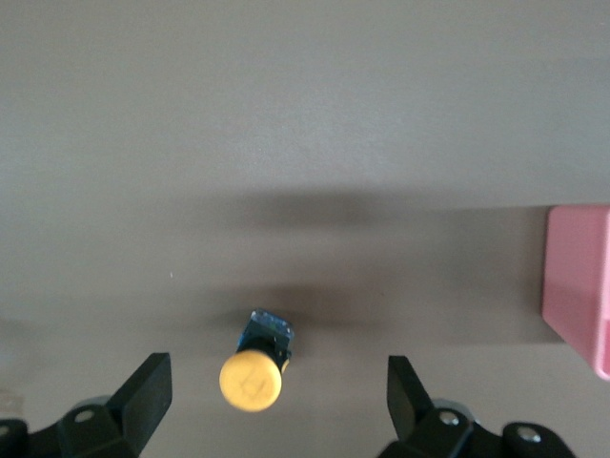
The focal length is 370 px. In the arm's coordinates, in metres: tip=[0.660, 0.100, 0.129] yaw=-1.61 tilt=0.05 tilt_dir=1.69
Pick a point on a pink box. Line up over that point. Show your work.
Pink box: at (579, 286)
Going straight down, the gripper lands at: (300, 284)
Error right in the image ≈ 0.188 m
Error up in the image ≈ 0.011 m
Image right, in the arm's axes = (cos(yaw), sin(yaw)) = (cos(-1.61), sin(-1.61)) = (-0.039, -0.999)
Image up, in the arm's axes = (-sin(yaw), cos(yaw)) = (0.999, -0.039)
Move = error right · image right + error up · image up = 0.188 · (-0.039, -0.999) + 0.011 · (0.999, -0.039) = (0.004, -0.188) m
Target = tip + move = (0.660, 0.100) + (0.004, -0.188) = (0.664, -0.088) m
Length of the move = √(0.004² + (-0.188)²) = 0.188 m
Lined up to begin with (within 0.02 m)? 0.188 ≥ 0.02, so no
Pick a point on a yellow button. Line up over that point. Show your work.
Yellow button: at (252, 379)
Going straight down, the gripper lands at: (300, 284)
Error right in the image ≈ -0.026 m
Error up in the image ≈ -0.038 m
Image right, in the arm's axes = (cos(yaw), sin(yaw)) = (cos(-1.61), sin(-1.61)) = (-0.039, -0.999)
Image up, in the arm's axes = (-sin(yaw), cos(yaw)) = (0.999, -0.039)
Move = error right · image right + error up · image up = -0.026 · (-0.039, -0.999) + (-0.038) · (0.999, -0.039) = (-0.037, 0.027) m
Target = tip + move = (0.660, 0.100) + (-0.037, 0.027) = (0.623, 0.127) m
Length of the move = √((-0.037)² + 0.027²) = 0.046 m
Lined up to begin with (within 0.02 m)? 0.046 ≥ 0.02, so no
